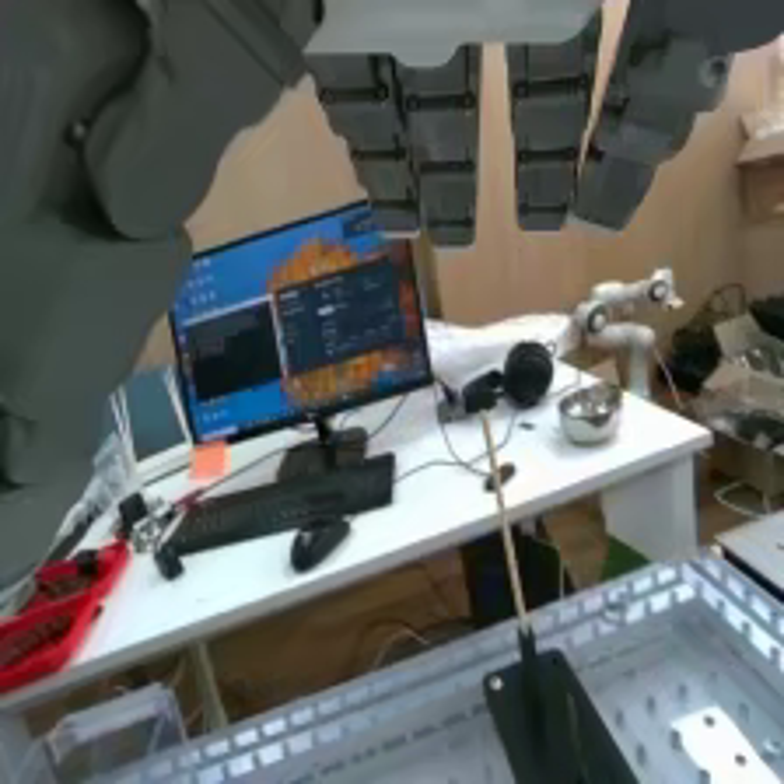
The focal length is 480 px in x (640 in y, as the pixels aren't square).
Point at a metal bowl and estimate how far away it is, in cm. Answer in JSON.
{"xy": [593, 414], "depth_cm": 82.1}
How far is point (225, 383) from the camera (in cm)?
105.4
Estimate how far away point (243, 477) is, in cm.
111.5
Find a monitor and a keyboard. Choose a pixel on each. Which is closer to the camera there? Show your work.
Monitor: pixel (313, 320), depth ≈ 103.9 cm
Keyboard: pixel (288, 505), depth ≈ 89.9 cm
Comparison: 89.9 < 103.9
Closer to the camera: keyboard
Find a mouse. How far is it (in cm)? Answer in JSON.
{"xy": [313, 544], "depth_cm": 73.6}
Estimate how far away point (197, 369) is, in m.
1.052
